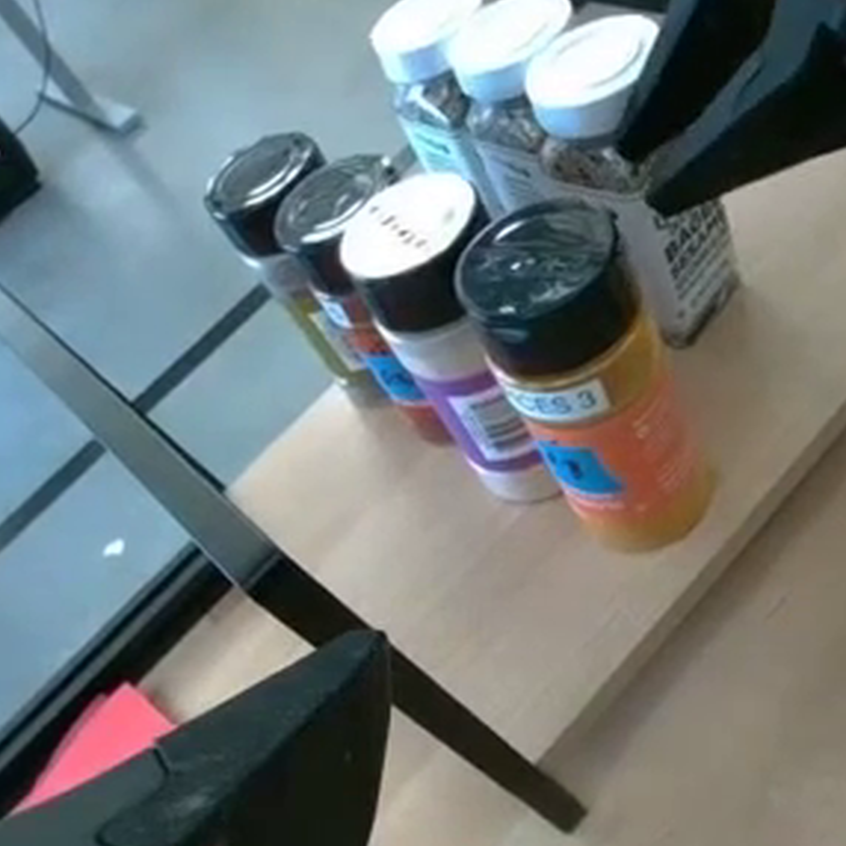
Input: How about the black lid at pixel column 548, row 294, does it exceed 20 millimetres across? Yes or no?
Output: yes
